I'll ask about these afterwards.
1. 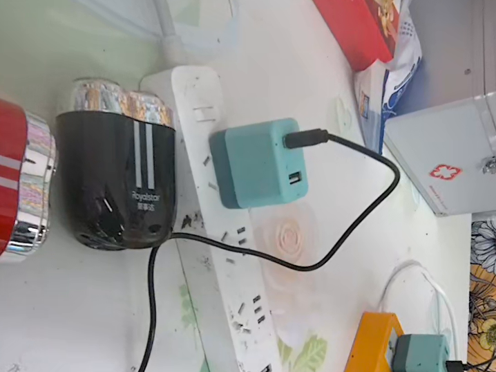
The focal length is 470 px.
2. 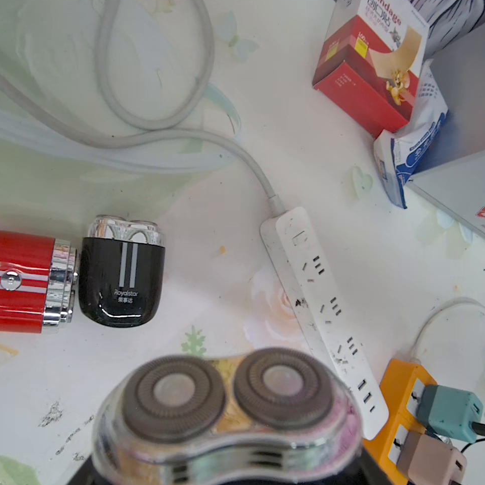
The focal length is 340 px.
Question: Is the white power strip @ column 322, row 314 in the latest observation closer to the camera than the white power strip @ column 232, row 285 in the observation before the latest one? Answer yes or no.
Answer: No

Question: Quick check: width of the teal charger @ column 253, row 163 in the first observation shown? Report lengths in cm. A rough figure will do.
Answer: ~5 centimeters

